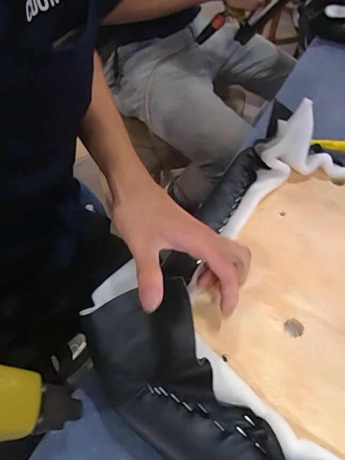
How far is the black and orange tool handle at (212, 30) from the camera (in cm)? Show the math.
Endpoints: (225, 12), (198, 44)
Physical size ≈ 9.6 cm
Size in the image = √((225 - 198)² + (44 - 12)²) = 42 px
Focal length ≈ 340 px
Distance = focal length × physical size / size in the image = 340 × 9.6 / 42 = 77.7 cm
